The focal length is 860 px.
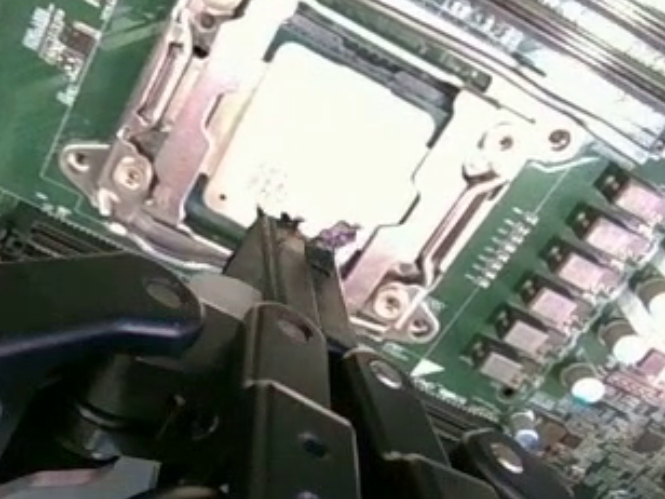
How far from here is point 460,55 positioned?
7.51 inches

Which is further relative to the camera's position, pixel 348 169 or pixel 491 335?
pixel 491 335

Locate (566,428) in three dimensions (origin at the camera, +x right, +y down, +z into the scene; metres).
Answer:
(0.063, 0.049, 0.237)

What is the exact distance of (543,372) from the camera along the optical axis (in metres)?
0.23

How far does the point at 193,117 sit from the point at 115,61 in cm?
2.2

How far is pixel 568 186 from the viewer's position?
208mm

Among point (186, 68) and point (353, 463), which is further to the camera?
point (186, 68)

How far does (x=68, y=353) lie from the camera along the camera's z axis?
9.5 cm

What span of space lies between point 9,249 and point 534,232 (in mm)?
124

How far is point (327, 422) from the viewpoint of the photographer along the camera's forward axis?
9.9 centimetres

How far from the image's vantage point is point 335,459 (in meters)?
0.09

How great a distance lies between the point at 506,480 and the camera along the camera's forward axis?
11.4cm

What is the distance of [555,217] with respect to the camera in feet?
0.69

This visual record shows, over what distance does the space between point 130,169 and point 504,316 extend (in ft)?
0.33

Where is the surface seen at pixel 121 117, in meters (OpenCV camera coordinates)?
(-0.048, -0.030, 0.193)

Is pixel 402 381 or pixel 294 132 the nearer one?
pixel 402 381

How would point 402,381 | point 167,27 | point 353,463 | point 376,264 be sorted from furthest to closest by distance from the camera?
point 376,264
point 167,27
point 402,381
point 353,463

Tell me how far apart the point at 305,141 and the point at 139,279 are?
88 millimetres

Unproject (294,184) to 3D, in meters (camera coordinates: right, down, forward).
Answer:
(-0.009, -0.014, 0.195)

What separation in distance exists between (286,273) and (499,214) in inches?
3.13

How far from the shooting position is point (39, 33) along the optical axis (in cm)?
18.5

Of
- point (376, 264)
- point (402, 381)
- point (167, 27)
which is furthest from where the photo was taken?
point (376, 264)

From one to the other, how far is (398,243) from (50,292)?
11.8cm
